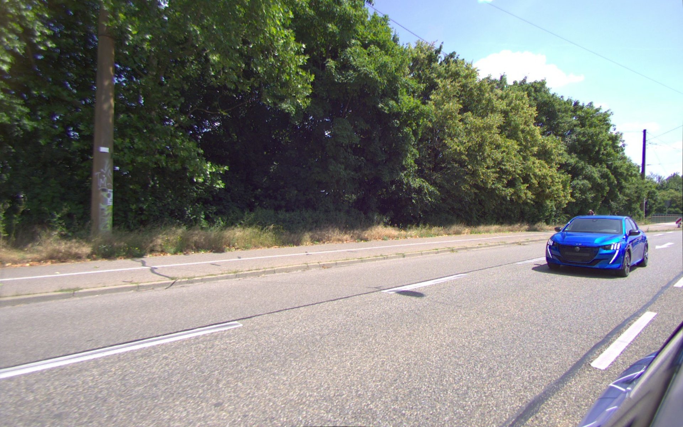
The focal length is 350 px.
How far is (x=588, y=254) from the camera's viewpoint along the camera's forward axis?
860cm

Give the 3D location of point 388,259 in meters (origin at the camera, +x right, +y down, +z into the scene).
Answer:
(1.65, 1.54, 11.19)

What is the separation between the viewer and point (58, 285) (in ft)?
21.3

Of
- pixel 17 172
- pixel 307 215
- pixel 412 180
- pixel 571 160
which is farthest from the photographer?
pixel 571 160

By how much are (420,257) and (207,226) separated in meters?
7.92

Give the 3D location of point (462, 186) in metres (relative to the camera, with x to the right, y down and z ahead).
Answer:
(6.99, -1.23, 19.63)

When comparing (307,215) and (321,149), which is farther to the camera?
(321,149)

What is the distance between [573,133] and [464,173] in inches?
759

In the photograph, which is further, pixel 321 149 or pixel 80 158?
pixel 321 149

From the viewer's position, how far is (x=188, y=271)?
317 inches

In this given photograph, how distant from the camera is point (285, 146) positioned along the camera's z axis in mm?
16017

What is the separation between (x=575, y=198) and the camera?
29403mm

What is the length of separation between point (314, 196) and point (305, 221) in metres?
1.77

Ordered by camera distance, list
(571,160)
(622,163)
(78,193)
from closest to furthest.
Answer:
(78,193), (571,160), (622,163)

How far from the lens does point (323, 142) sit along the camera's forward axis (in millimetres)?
14694

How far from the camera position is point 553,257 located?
930 centimetres

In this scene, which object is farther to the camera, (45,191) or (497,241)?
(497,241)

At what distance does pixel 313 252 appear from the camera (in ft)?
37.0

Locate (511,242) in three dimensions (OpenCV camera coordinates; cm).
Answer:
(846, 154, 1714)

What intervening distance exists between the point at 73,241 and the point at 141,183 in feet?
10.4

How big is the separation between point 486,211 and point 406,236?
9.14m

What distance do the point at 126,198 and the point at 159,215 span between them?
3.68 feet

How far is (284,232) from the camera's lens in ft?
45.5
